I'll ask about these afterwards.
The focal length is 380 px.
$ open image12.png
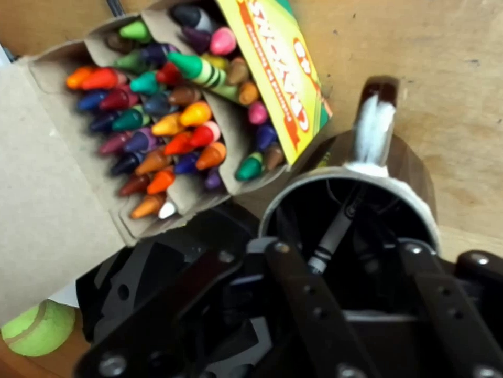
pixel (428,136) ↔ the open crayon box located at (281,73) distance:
9.5 centimeters
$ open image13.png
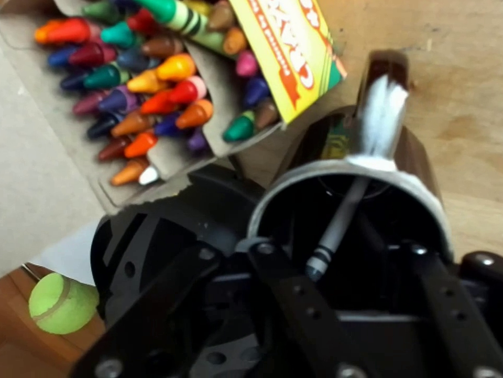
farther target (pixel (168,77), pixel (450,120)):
pixel (450,120)
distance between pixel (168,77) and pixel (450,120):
14.0 centimeters
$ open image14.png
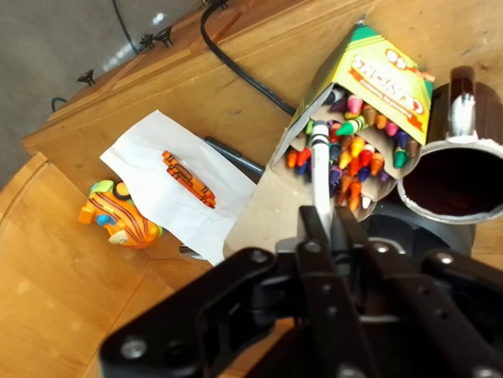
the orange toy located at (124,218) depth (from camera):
56.0 centimeters
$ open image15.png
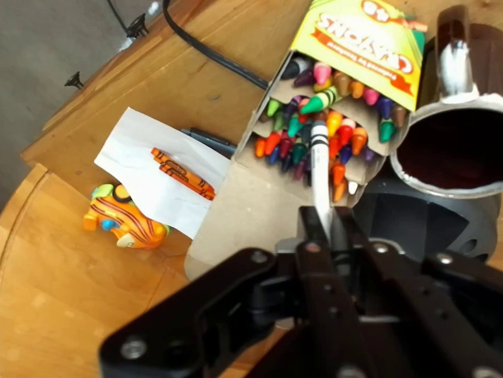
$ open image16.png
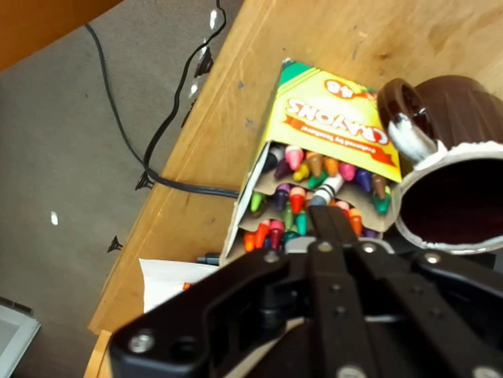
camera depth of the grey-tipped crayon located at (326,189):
18.7 centimeters
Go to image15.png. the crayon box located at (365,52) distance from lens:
21.1 centimeters
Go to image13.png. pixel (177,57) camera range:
12.9 centimeters
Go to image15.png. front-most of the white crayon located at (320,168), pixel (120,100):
the white crayon located at (320,168)
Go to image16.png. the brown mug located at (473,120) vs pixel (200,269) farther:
pixel (200,269)
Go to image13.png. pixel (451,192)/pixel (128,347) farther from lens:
pixel (451,192)
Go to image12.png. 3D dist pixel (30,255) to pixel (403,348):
11.4 centimeters
